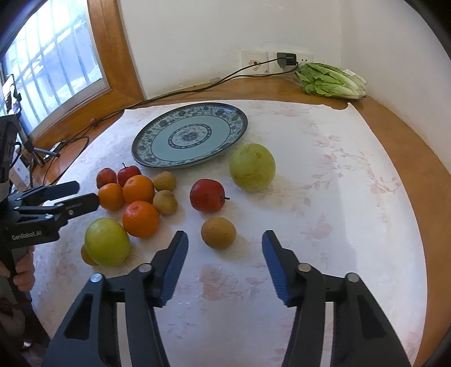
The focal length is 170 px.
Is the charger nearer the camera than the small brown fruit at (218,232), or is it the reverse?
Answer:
the small brown fruit
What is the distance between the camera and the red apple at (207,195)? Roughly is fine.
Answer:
15 cm
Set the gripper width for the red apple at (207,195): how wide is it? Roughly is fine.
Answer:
3 cm
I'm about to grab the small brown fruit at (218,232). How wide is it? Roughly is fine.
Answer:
3 cm
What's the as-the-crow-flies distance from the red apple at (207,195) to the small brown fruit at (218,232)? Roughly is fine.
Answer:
4 cm
